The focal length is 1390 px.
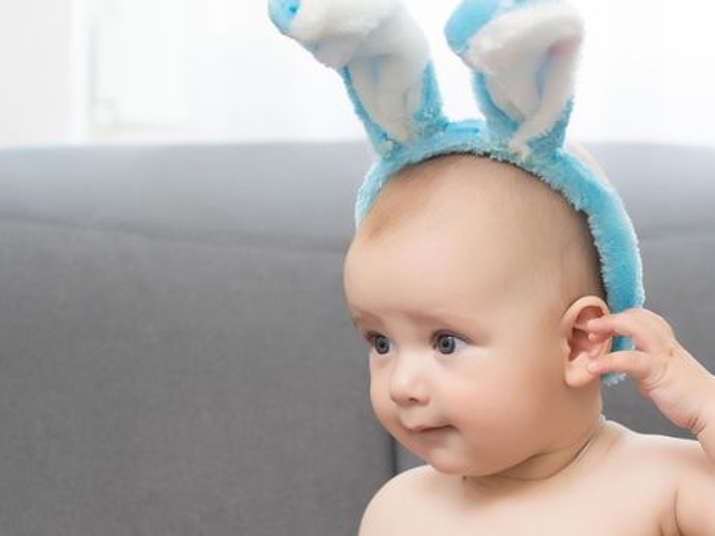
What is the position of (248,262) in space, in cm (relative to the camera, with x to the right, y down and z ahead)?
(-12, -1, 158)

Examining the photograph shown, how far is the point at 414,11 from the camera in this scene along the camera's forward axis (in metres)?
1.90

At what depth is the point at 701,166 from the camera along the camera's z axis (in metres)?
1.79

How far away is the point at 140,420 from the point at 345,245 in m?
0.31

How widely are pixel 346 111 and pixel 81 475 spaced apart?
0.70 meters

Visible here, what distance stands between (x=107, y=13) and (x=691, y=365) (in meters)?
1.35

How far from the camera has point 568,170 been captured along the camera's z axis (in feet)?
3.43

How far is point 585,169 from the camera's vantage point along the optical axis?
1.05m

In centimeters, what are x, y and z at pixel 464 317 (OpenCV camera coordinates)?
(8, 4, 102)

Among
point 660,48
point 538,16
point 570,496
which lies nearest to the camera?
point 538,16

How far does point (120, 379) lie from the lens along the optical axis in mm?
1508

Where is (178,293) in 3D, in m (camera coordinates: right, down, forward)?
(-0.20, 0.03, 1.55)

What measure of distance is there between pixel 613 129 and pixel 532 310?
0.98 meters

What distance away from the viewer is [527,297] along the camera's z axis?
3.40 feet

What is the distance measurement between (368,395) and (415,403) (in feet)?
1.59

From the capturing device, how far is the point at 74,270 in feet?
5.08

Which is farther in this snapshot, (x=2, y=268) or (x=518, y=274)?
(x=2, y=268)

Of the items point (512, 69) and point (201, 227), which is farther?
point (201, 227)

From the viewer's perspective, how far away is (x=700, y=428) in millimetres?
1002

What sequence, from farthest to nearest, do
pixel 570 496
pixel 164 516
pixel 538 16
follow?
1. pixel 164 516
2. pixel 570 496
3. pixel 538 16

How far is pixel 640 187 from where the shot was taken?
169 centimetres

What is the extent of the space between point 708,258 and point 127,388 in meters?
0.68
